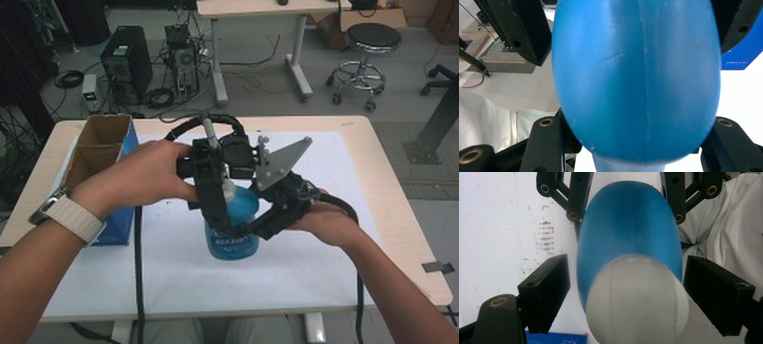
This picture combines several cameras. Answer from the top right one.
Input: Out of point (x=500, y=133) and point (x=497, y=54), which is closer in?
A. point (x=497, y=54) B. point (x=500, y=133)
Output: B
Input: From where the camera is, is point (x=514, y=105) the more distant one compared to point (x=486, y=120)?
A. Yes B. No
Output: A
Input: Is point (x=501, y=30) more remote from the camera than point (x=502, y=48)?
A. Yes B. No
Output: B
Input: Check whether the distance from the camera to point (x=491, y=39) is below 1.2 m.
A. Yes B. No
Output: B
